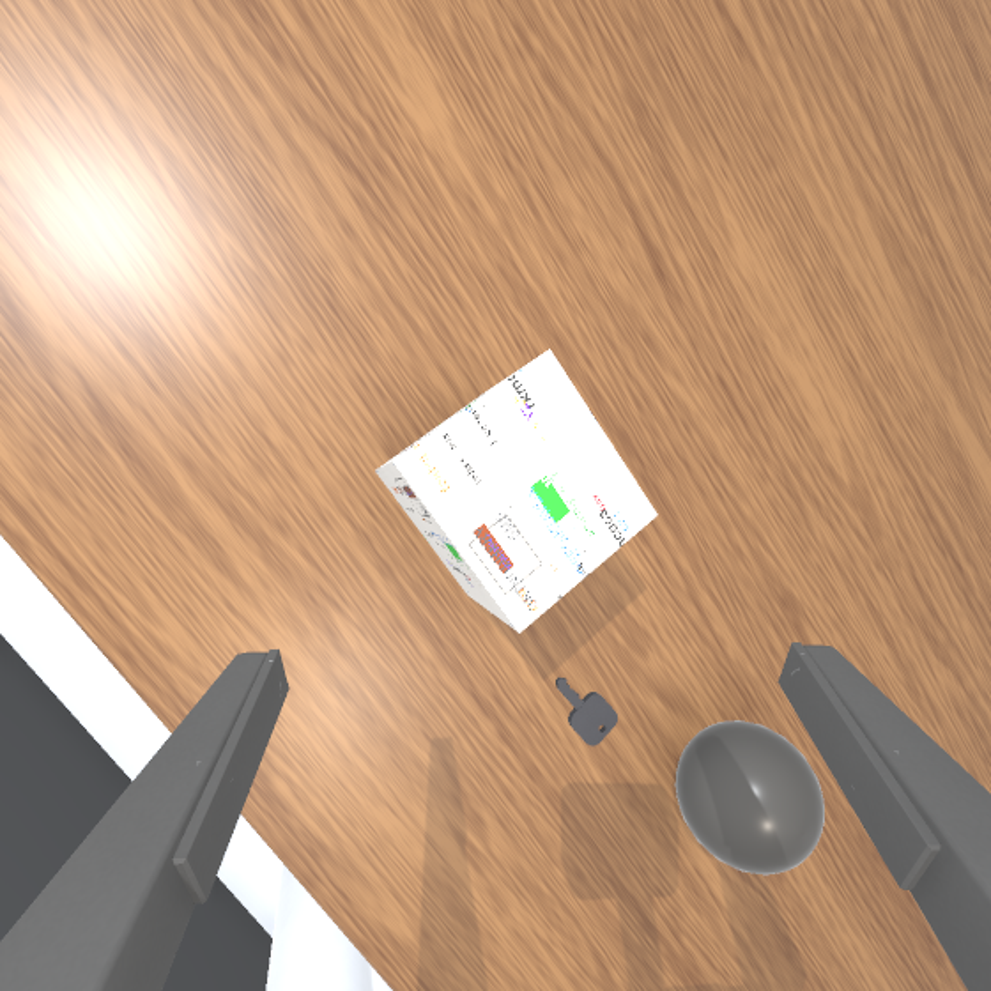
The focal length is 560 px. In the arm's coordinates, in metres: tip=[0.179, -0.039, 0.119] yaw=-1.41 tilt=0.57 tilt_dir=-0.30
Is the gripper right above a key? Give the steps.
Key: pixel (588, 714)
Where the gripper would land: (422, 570)
Error right in the image: about 0.084 m
Error up in the image: about -0.077 m
Image right, in the arm's axes = (cos(yaw), sin(yaw)) = (cos(-1.41), sin(-1.41)) = (0.160, -0.987)
Image up, in the arm's axes = (-sin(yaw), cos(yaw)) = (0.987, 0.160)
Move = error right * image right + error up * image up = 0.084 * (0.160, -0.987) + (-0.077) * (0.987, 0.160) = (-0.063, -0.095) m
Goal = tip + move = (0.179, -0.039) + (-0.063, -0.095) = (0.116, -0.134) m
Length of the move = sqrt((-0.063)^2 + (-0.095)^2) = 0.114 m
Lined up (within 0.02 m)? 0.114 >= 0.02, so no
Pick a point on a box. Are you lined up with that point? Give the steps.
Box: pixel (519, 492)
Where the gripper would land: (422, 570)
Error right in the image: about 0.022 m
Error up in the image: about 0.036 m
Image right, in the arm's axes = (cos(yaw), sin(yaw)) = (cos(-1.41), sin(-1.41)) = (0.160, -0.987)
Image up, in the arm's axes = (-sin(yaw), cos(yaw)) = (0.987, 0.160)
Move = error right * image right + error up * image up = 0.022 * (0.160, -0.987) + 0.036 * (0.987, 0.160) = (0.039, -0.016) m
Goal = tip + move = (0.179, -0.039) + (0.039, -0.016) = (0.218, -0.055) m
Length of the move = sqrt(0.039^2 + (-0.016)^2) = 0.042 m
Lined up (within 0.02 m)? 0.042 >= 0.02, so no
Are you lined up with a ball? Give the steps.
Ball: pixel (749, 797)
Where the gripper would land: (422, 570)
Error right in the image: about 0.136 m
Error up in the image: about -0.100 m
Image right, in the arm's axes = (cos(yaw), sin(yaw)) = (cos(-1.41), sin(-1.41)) = (0.160, -0.987)
Image up, in the arm's axes = (-sin(yaw), cos(yaw)) = (0.987, 0.160)
Move = error right * image right + error up * image up = 0.136 * (0.160, -0.987) + (-0.100) * (0.987, 0.160) = (-0.077, -0.150) m
Goal = tip + move = (0.179, -0.039) + (-0.077, -0.150) = (0.102, -0.189) m
Length of the move = sqrt((-0.077)^2 + (-0.150)^2) = 0.169 m
Lined up (within 0.02 m)? 0.169 >= 0.02, so no
